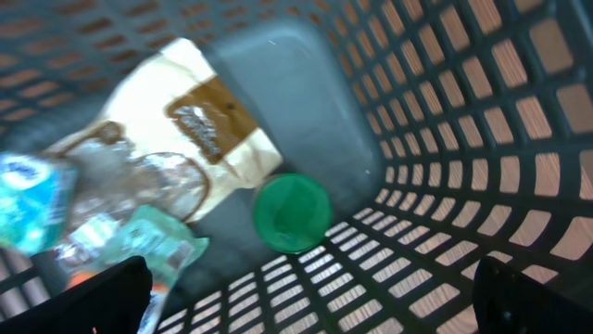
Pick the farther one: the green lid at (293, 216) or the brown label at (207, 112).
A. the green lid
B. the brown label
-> B.
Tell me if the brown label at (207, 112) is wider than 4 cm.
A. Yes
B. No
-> A.
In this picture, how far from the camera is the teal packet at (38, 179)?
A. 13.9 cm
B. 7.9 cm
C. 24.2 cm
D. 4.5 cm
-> C.
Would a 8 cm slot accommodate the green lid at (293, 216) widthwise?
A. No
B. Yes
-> B.
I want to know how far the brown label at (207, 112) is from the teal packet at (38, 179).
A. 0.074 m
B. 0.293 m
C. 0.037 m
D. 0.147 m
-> D.
